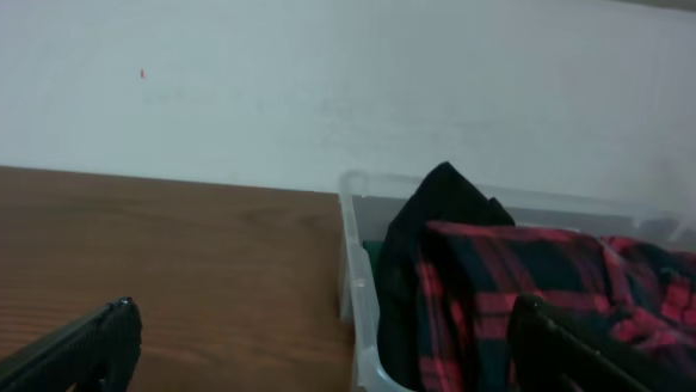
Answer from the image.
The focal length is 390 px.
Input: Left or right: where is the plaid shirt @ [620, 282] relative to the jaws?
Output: right
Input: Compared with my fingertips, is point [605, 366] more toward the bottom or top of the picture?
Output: bottom
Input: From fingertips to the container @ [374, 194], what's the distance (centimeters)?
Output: 33.6 cm
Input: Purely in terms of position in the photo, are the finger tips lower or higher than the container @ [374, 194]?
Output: lower
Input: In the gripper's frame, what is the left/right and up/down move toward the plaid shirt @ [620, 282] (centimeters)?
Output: 22.3 cm to the right / 12.0 cm down
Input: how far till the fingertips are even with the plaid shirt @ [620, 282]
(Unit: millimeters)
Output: 148 mm
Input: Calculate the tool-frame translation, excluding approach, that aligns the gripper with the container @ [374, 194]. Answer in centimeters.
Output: 6.3 cm to the right / 13.1 cm down
